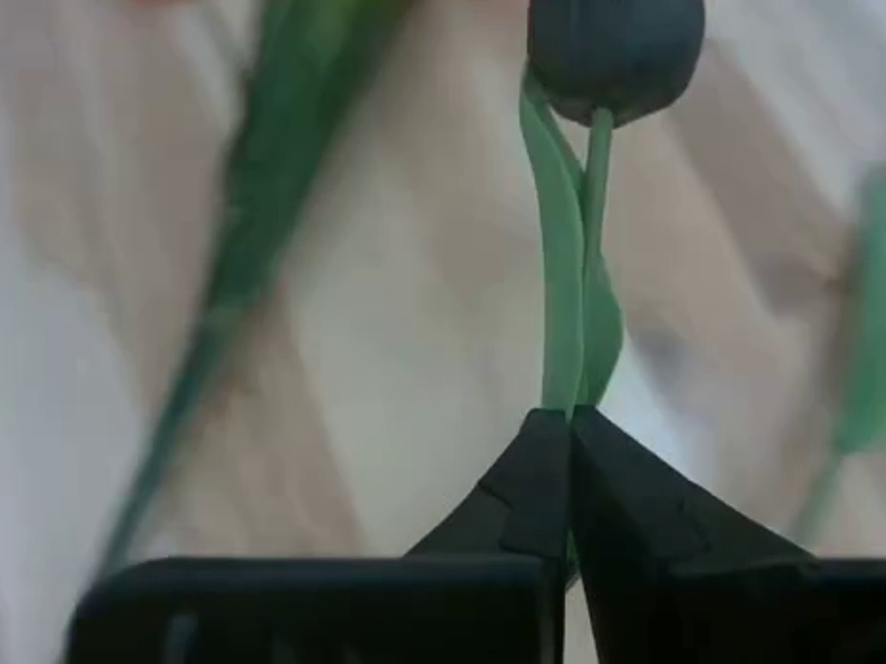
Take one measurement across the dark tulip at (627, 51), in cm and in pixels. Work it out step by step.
True span ≈ 3.1 cm
Endpoints: (527, 51), (699, 51)
Span in the image = 699 - 527 = 172 px
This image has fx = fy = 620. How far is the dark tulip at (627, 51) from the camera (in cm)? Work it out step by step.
Depth = focal length × true span / span in the image = 620 × 3.1 / 172 = 11.2 cm
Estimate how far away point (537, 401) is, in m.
0.172
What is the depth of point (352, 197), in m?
0.188
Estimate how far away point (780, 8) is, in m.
0.214
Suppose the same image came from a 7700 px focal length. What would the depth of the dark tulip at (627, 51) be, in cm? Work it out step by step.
Depth = focal length × true span / span in the image = 7700 × 3.1 / 172 = 138.8 cm
